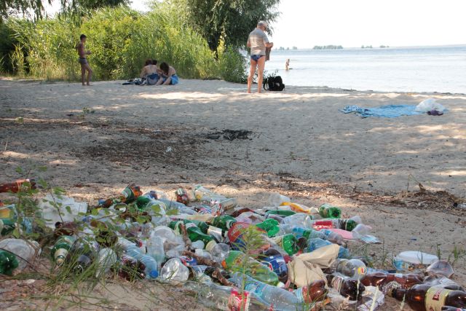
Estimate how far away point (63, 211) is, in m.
3.539
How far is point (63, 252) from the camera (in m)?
2.818
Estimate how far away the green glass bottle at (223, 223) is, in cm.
385.7
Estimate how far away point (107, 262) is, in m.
2.730
